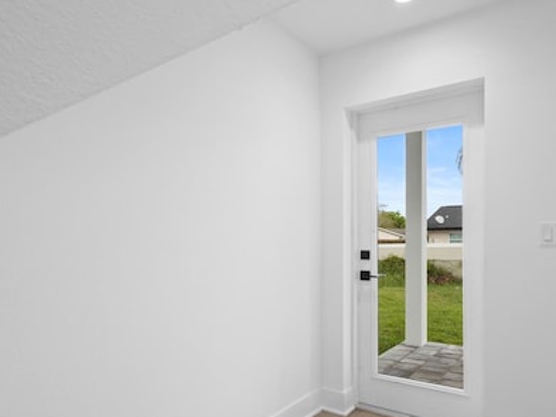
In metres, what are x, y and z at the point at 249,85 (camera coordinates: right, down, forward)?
(-0.15, -0.65, 2.43)

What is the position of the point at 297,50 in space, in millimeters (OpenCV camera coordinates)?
(119, -982, 2873)

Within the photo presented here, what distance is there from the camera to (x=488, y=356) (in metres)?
2.35

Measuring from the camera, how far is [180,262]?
6.26ft

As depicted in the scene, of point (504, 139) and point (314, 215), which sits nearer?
point (504, 139)

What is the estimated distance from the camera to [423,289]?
2.79 meters

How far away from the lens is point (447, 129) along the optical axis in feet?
9.06

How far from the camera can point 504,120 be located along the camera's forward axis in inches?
94.6

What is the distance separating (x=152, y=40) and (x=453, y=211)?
250cm

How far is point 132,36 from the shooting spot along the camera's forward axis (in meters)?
0.52

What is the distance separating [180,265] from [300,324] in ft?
3.62

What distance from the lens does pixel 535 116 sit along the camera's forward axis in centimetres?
232

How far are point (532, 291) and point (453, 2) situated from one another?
156cm

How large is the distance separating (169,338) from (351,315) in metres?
1.47

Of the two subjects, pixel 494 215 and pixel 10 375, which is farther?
pixel 494 215

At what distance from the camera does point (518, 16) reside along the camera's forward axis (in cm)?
242

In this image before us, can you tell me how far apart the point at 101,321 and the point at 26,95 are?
1.30m

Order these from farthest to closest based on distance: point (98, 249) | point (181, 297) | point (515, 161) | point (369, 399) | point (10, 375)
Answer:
point (369, 399) → point (515, 161) → point (181, 297) → point (98, 249) → point (10, 375)

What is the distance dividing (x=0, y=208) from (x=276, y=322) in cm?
160

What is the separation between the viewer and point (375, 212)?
3.00m

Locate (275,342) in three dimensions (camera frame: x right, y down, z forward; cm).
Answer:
(-2, 77, 249)

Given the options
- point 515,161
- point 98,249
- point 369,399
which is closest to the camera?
point 98,249

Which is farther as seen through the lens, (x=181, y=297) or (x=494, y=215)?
(x=494, y=215)
